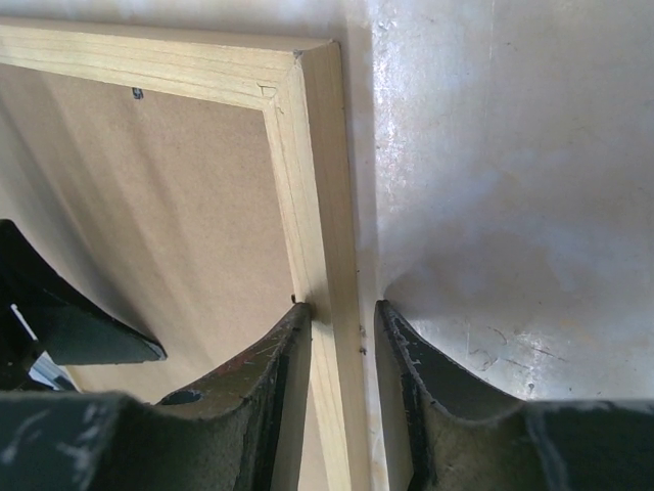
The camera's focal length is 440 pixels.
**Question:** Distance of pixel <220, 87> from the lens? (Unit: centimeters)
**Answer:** 12.1 centimeters or so.

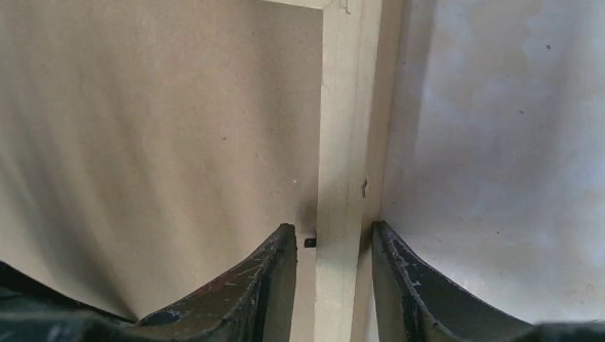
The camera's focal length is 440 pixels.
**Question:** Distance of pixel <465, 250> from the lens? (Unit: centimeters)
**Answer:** 13.4 centimeters or so.

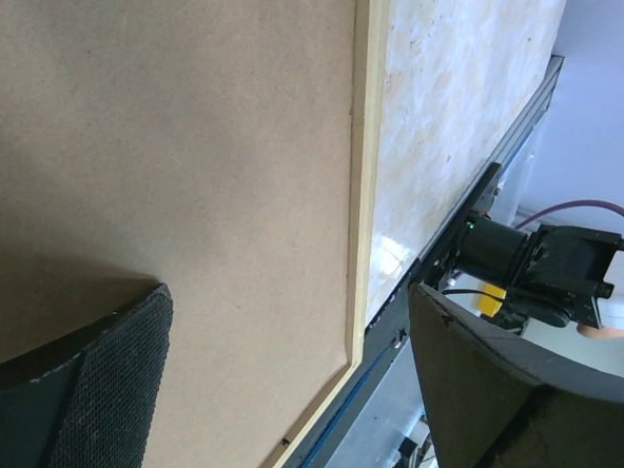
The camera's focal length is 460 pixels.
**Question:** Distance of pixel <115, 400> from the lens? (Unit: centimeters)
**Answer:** 9.9 centimeters or so.

